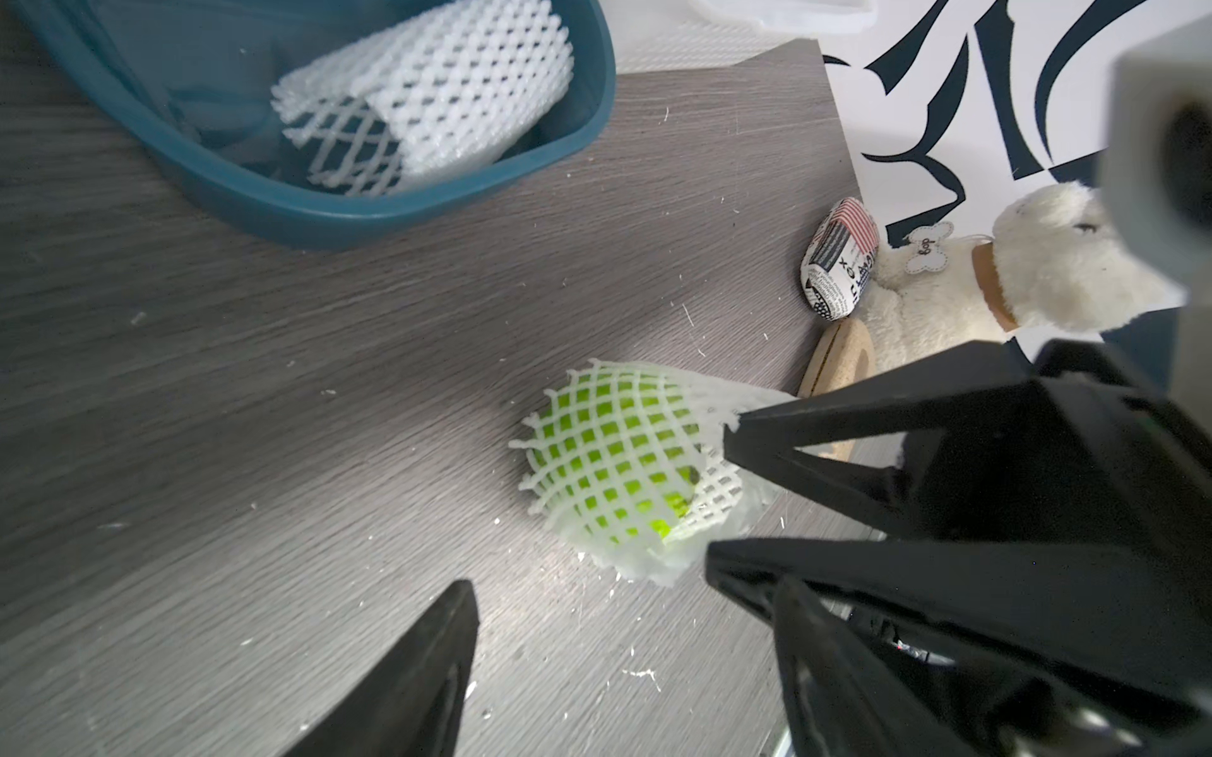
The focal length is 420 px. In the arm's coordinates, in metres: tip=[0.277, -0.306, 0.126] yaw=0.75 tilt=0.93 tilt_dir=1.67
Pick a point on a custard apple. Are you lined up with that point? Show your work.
Custard apple: at (617, 458)
Spot straight below the gripper: (455, 542)
Offset right in the image ≈ 0.031 m
Offset up in the image ≈ 0.032 m
Image right, in the arm's axes = (cos(yaw), sin(yaw)) = (cos(0.75), sin(0.75)) = (0.732, 0.682)
Image up, in the arm's axes = (-sin(yaw), cos(yaw)) = (-0.682, 0.732)
Move = offset right × image right + offset up × image up = 0.031 × (0.732, 0.682) + 0.032 × (-0.682, 0.732) = (0.001, 0.045) m
Goal = tip + move = (0.277, -0.306) + (0.001, 0.045) = (0.278, -0.261) m
Length of the move = √(0.001² + 0.045²) = 0.045 m
Lined up (within 0.02 m)? 0.045 ≥ 0.02, so no
